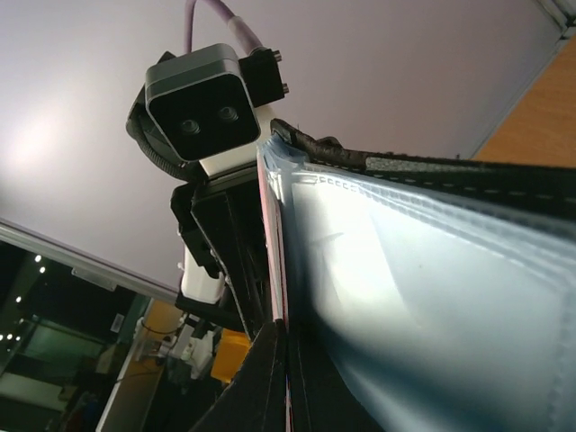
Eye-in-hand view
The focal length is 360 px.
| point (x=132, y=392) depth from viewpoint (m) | 0.916 |
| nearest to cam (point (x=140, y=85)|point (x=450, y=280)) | point (x=450, y=280) |
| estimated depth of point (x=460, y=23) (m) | 0.742 |
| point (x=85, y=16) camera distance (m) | 0.623 |
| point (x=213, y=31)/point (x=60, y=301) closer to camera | point (x=213, y=31) |
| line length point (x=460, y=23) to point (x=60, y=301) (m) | 1.118 |
